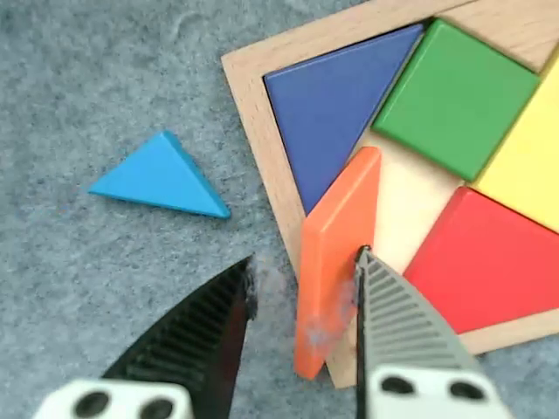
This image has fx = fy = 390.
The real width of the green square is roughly 4 cm.
